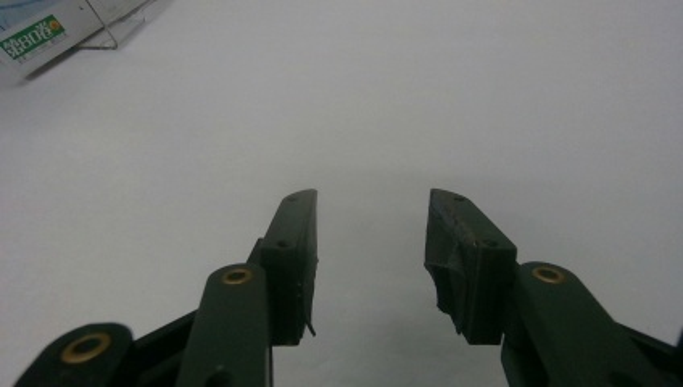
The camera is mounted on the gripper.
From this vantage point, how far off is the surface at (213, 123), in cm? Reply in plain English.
Measured from the camera, the surface at (213, 123) is 21.7 cm away.

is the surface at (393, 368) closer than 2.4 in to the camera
No.

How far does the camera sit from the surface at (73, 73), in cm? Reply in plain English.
Seen from the camera, the surface at (73, 73) lies at a depth of 28.7 cm.

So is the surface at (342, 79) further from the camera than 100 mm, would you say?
Yes.

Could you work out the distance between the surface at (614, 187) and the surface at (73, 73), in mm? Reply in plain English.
The surface at (614, 187) and the surface at (73, 73) are 377 mm apart.

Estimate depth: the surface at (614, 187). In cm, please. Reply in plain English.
The surface at (614, 187) lies at roughly 14.8 cm from the camera.

